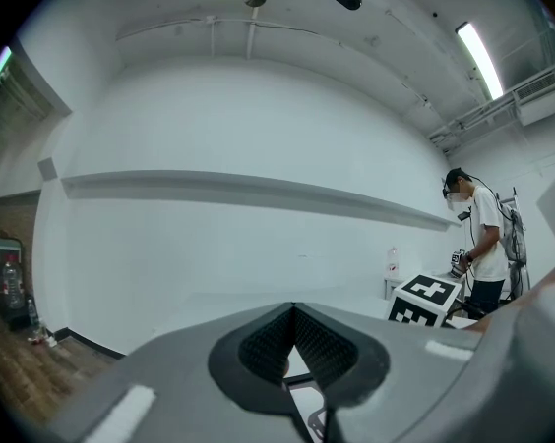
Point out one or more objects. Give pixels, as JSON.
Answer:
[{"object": "person", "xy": [482, 241]}]

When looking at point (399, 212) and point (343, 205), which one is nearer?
point (343, 205)

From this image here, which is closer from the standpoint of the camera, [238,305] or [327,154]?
[238,305]

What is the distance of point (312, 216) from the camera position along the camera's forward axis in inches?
42.05

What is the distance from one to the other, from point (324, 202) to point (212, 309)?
3.274ft

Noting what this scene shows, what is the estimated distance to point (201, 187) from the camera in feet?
3.12

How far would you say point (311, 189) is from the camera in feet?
3.28

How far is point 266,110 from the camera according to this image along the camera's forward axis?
997 millimetres

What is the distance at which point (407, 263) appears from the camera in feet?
3.95

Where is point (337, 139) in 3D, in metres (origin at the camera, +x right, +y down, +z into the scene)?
(0.479, -0.682, 1.084)

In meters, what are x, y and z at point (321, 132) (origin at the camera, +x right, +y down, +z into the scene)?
(0.339, -0.726, 1.064)

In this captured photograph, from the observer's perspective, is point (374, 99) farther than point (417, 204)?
Yes

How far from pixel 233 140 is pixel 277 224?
628 millimetres

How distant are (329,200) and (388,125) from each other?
1.40 m

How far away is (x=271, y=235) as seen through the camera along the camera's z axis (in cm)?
98.6

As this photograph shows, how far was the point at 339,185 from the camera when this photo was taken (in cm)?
99.6

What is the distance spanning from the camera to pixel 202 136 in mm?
863

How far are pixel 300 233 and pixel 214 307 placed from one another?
702 millimetres
